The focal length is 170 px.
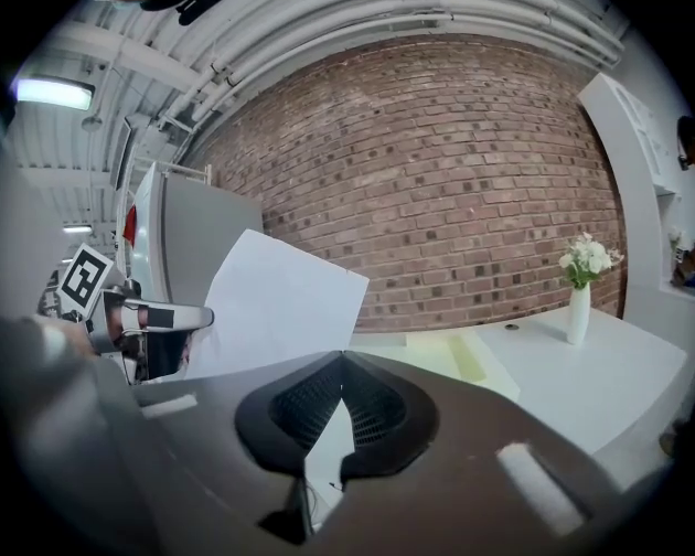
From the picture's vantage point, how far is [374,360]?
9.7 centimetres

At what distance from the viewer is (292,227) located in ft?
2.695

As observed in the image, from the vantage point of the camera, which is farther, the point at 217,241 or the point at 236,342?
the point at 217,241

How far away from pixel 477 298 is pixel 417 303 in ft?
0.849

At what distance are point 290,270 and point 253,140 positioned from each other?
1.241m

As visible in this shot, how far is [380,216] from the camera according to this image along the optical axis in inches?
26.80

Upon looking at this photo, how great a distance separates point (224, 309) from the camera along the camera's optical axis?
0.580 ft

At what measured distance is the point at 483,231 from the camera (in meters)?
0.557

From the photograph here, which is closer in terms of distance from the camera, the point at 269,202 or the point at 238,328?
the point at 238,328

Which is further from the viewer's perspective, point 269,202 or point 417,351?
point 269,202

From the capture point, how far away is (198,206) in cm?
45.6

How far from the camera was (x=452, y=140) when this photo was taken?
0.530 metres

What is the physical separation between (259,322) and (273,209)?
0.850 meters

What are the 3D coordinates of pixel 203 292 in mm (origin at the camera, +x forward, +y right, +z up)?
(474, -501, -54)

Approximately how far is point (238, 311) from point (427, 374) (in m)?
0.205

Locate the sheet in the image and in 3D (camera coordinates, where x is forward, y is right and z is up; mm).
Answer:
(284, 306), at (204, -81, -36)

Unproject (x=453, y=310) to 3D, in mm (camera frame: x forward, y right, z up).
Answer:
(635, 451, -139)

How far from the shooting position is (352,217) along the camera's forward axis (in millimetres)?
719
